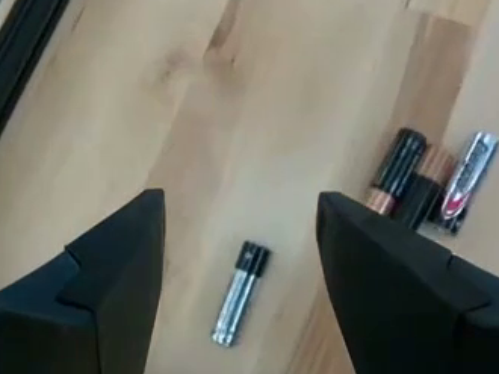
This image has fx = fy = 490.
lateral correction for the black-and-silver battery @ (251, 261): right
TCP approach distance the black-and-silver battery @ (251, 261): 0.106 meters
